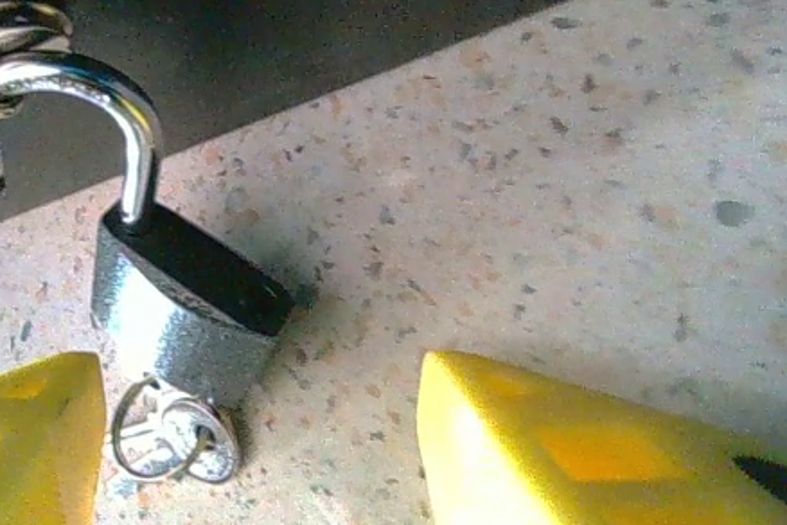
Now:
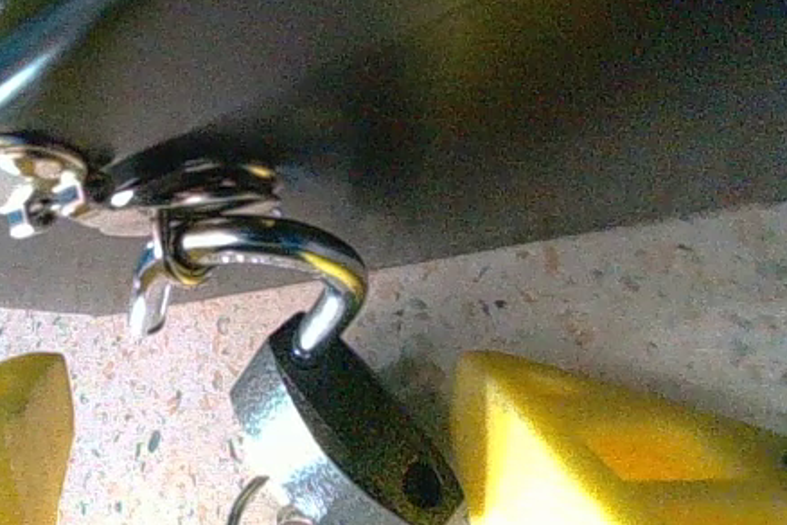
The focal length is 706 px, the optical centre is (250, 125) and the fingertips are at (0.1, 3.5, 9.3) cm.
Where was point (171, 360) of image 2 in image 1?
[37, 257]
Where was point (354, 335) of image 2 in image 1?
[184, 201]
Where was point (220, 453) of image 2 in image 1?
[83, 327]
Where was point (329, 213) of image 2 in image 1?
[120, 55]
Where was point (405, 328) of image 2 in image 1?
[228, 185]
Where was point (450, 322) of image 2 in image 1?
[262, 173]
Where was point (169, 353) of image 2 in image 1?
[35, 251]
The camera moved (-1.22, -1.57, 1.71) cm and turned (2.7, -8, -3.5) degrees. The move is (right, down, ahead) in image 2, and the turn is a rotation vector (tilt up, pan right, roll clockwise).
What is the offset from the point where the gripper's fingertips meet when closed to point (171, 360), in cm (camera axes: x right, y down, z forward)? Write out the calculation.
Match in image 1: (37, 257)
Lens distortion: small
Corrected for the turn = (37, 257) rotated by (-2.7, 8, 3.5) degrees = (131, 277)
Disparity in y = 277 - 360 = -83 px
Pixels from centre = 277 - 125 = 152 px
Depth = (focal length * move down - pixels from centre * move ahead) / disparity = (706 * (-1.57) - 152 * 1.71) / (-83) = (-1108.42 - 259.92) / (-83) = -1368.34 / (-83) = 16.5 cm
Right of the camera = (x - centre x) * depth / focal length = (171 - 250) * 16.5 / 706 = -1.8 cm
Down from the camera = (y - centre y) * depth / focal length = (360 - 125) * 16.5 / 706 = 5.5 cm
From the fingertips = (right, down, depth) - fingertips = (-1.8, 5.5, 16.5) - (0.1, 3.5, 9.3) = (-1.9, 2.0, 7.2) cm
Between the fingers? no
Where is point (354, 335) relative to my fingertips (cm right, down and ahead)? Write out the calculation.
Match in image 1: (184, 201)
Lens distortion: small
Corrected for the turn = (184, 201) rotated by (-2.7, 8, 3.5) degrees = (277, 233)
Disparity in y = 233 - 335 = -102 px
Pixels from centre = 233 - 125 = 108 px
Depth = (focal length * move down - pixels from centre * move ahead) / disparity = (706 * (-1.57) - 108 * 1.71) / (-102) = (-1108.42 - 184.68) / (-102) = -1293.1 / (-102) = 12.7 cm
Right of the camera = (x - centre x) * depth / focal length = (354 - 250) * 12.7 / 706 = 1.9 cm
Down from the camera = (y - centre y) * depth / focal length = (335 - 125) * 12.7 / 706 = 3.8 cm
From the fingertips = (right, down, depth) - fingertips = (1.9, 3.8, 12.7) - (0.1, 3.5, 9.3) = (1.8, 0.3, 3.4) cm
Between the fingers? no
